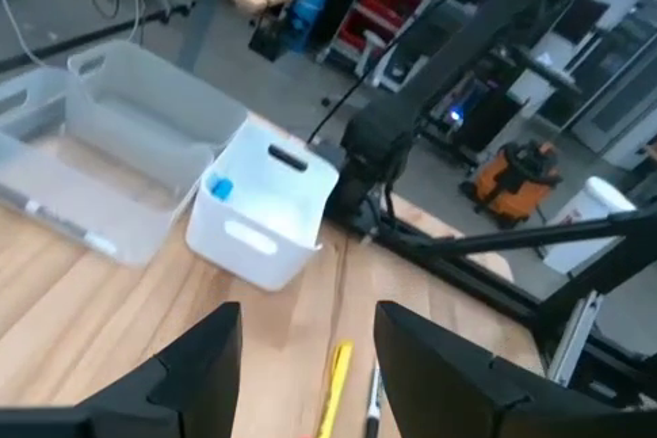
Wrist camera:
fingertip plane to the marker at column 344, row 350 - 29.7 centimetres.
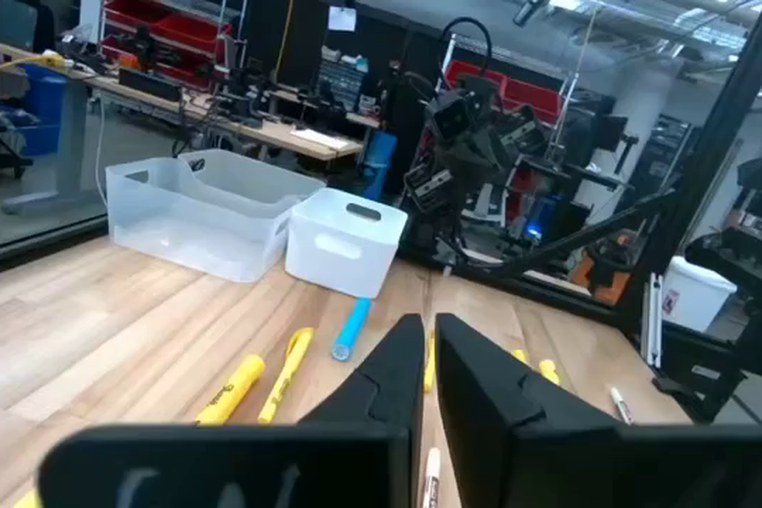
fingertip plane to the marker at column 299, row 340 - 27.7 centimetres.
